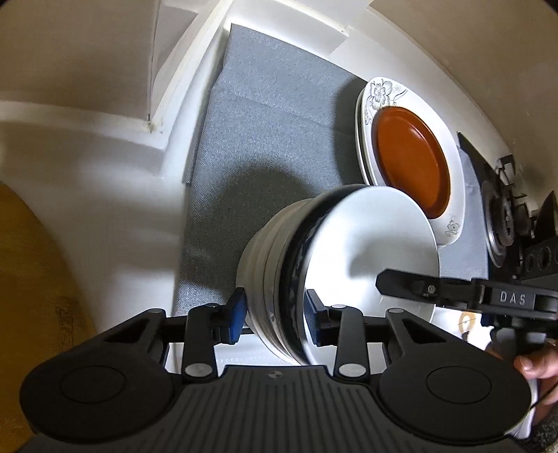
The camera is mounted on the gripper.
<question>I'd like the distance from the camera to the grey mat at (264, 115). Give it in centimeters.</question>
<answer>22.2 cm</answer>
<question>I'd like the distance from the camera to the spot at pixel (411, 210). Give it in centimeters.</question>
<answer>15.7 cm</answer>
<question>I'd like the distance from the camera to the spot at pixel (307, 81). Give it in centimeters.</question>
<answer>24.9 cm</answer>
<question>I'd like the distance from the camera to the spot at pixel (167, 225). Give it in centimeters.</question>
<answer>18.1 cm</answer>
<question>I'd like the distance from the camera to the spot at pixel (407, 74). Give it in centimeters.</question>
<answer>38.1 cm</answer>
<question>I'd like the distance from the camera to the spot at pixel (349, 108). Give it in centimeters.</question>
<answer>27.3 cm</answer>
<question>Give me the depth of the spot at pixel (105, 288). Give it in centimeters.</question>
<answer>15.6 cm</answer>
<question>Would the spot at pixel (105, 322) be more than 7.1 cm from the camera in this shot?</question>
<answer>yep</answer>
